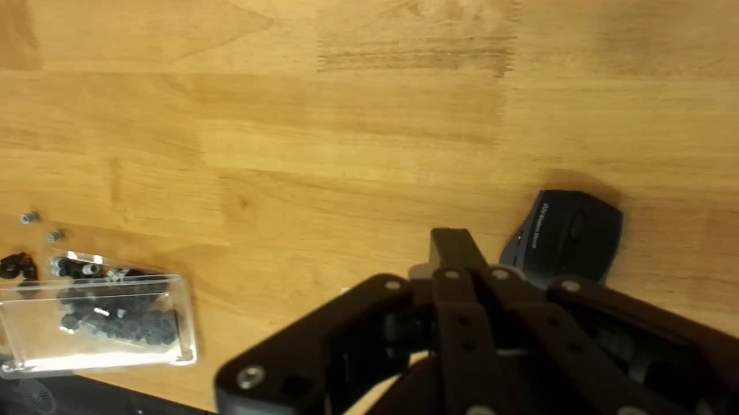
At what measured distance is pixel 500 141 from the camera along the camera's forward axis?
0.29 metres

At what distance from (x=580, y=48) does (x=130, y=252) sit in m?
0.44

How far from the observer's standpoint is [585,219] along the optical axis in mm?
269

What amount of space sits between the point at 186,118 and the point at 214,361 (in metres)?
0.26

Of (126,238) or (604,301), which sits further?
(126,238)

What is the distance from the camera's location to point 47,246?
1.556 feet

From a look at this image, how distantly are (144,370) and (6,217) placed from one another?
0.761 feet

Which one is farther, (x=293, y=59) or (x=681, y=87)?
(x=293, y=59)

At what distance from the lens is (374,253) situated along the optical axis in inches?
13.83

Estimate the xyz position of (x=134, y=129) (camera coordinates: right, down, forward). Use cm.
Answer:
(-21.2, -7.1, 38.0)

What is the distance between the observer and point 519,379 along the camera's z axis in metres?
0.09

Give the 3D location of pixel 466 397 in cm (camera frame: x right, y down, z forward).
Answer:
(1.6, 3.2, 7.2)

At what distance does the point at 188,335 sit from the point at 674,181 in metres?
0.45

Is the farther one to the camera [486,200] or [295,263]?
[295,263]

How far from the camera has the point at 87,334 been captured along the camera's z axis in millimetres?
483

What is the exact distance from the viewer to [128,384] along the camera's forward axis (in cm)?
52.0

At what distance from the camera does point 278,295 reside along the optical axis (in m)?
0.40

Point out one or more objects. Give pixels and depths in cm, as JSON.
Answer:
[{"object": "scroll wheel", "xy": [577, 224], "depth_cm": 26.8}]
